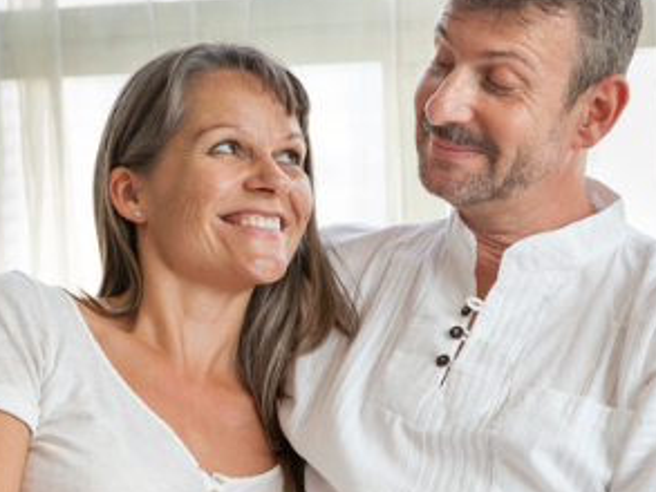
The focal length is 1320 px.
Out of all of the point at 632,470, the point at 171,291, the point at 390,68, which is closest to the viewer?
the point at 632,470

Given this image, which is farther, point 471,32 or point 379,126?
point 379,126

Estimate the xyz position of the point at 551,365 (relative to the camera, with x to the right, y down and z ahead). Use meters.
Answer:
(0.26, 0.14, 1.56)

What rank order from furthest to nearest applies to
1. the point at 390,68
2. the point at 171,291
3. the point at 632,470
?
the point at 390,68 → the point at 171,291 → the point at 632,470

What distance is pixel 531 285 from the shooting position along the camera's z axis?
165cm

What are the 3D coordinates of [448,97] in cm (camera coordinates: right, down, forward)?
(15, -18, 167)

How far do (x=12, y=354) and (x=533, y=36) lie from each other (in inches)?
29.5

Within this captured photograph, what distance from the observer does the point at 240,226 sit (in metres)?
1.65

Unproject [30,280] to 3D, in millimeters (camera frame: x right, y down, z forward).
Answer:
(-364, 42, 1605)

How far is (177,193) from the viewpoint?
1.68 meters

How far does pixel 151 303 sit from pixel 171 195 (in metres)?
0.14

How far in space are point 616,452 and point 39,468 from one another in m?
0.65

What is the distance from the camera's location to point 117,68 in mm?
2443

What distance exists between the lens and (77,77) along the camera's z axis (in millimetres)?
2447

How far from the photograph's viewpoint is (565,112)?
1721mm

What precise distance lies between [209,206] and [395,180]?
30.7 inches

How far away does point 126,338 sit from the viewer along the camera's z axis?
1657 mm

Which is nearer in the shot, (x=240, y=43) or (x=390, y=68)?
(x=240, y=43)

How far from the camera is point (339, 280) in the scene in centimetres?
179

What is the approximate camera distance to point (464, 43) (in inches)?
67.1

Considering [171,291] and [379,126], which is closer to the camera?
[171,291]

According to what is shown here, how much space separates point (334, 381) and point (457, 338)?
6.5 inches

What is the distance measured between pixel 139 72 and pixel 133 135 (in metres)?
0.09
